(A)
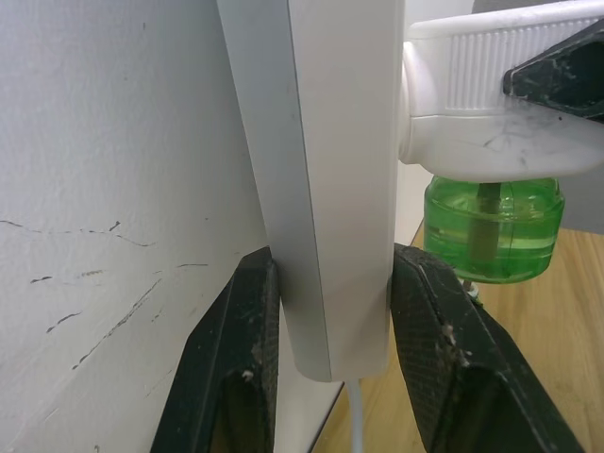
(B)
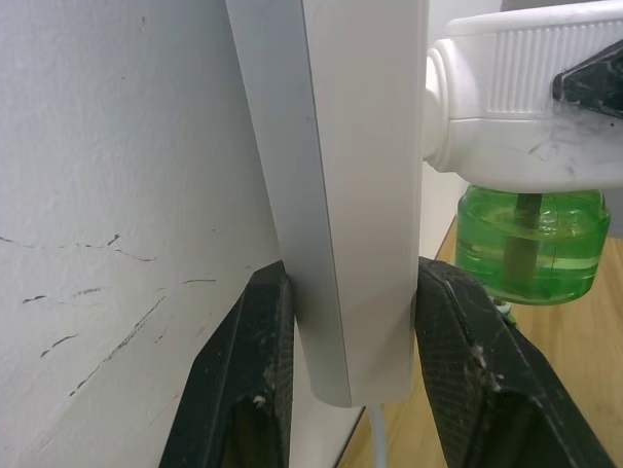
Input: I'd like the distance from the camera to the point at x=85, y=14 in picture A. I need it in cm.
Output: 7.8 cm
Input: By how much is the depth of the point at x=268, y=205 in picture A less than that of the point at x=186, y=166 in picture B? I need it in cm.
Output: 3.1 cm
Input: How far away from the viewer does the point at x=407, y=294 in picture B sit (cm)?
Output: 8.4 cm
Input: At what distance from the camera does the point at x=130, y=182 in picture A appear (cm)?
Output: 9.5 cm
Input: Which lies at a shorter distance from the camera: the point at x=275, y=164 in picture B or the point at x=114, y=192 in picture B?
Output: the point at x=275, y=164 in picture B
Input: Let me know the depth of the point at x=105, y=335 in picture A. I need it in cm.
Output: 9.7 cm
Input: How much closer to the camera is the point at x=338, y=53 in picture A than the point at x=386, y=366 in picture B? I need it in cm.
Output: 3.4 cm
